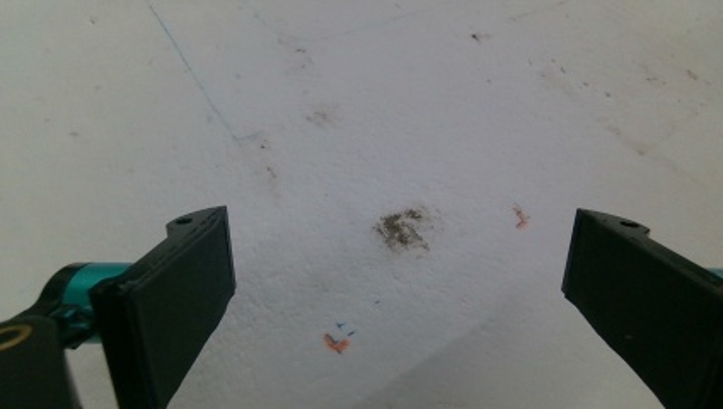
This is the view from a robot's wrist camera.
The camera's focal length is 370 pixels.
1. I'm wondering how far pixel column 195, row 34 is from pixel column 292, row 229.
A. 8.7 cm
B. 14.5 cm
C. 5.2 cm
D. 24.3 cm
B
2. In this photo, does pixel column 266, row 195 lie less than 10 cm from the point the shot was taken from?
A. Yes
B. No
B
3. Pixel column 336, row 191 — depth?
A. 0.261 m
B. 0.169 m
B
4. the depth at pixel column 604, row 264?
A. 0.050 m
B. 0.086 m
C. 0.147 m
B
